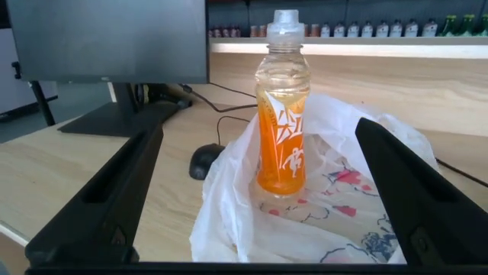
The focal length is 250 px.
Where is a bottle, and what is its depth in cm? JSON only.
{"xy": [282, 76], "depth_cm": 27.6}
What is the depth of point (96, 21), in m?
0.595
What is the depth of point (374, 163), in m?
0.109
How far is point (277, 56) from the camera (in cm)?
27.8
